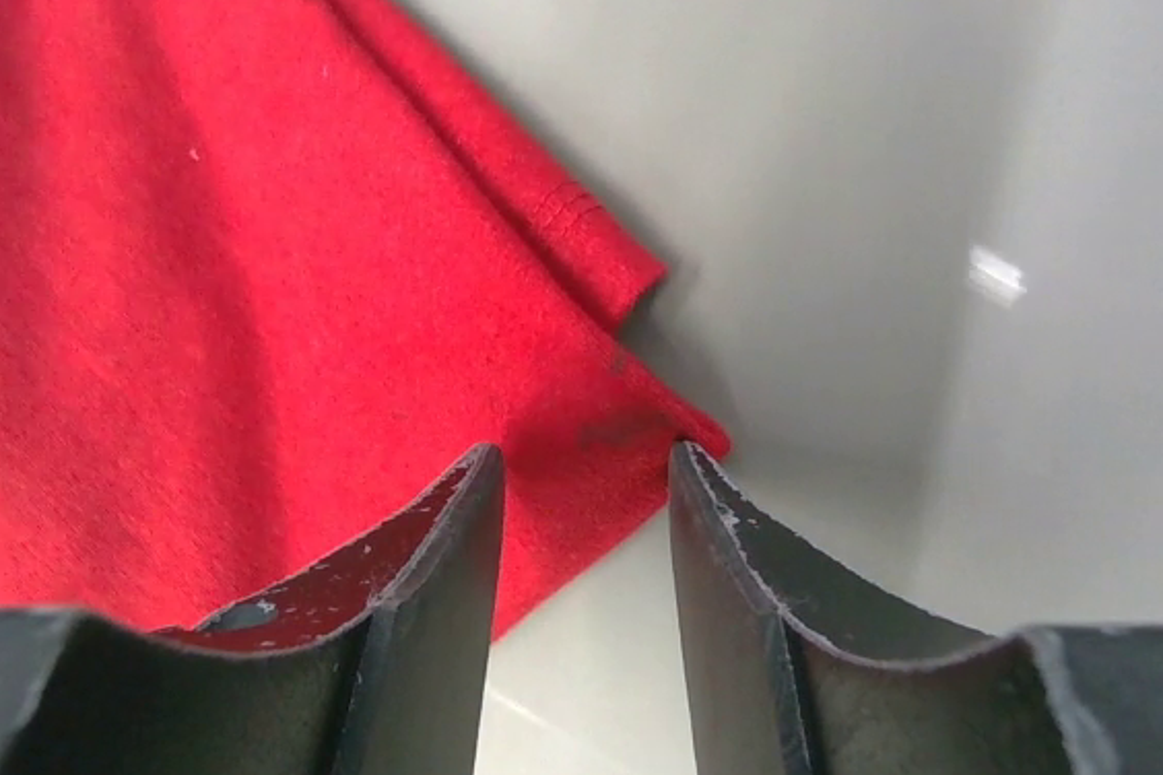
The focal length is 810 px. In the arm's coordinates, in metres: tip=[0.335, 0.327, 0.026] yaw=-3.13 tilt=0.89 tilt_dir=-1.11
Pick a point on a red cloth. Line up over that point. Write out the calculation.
Red cloth: at (269, 266)
Where the gripper would land: (587, 459)
Error right in the picture: about -0.071 m
Error up in the picture: about 0.035 m
Picture right, in the arm's axes = (cos(yaw), sin(yaw)) = (cos(-3.13), sin(-3.13)) = (-1.000, -0.012)
Picture up, in the arm's axes = (-sin(yaw), cos(yaw)) = (0.012, -1.000)
Move = error right * picture right + error up * picture up = -0.071 * (-1.000, -0.012) + 0.035 * (0.012, -1.000) = (0.071, -0.034) m
New position = tip + move = (0.335, 0.327) + (0.071, -0.034) = (0.406, 0.293) m
Length of the move = sqrt(0.071^2 + (-0.034)^2) = 0.079 m
Lined up before moving (within 0.02 m)? 0.079 >= 0.02, so no
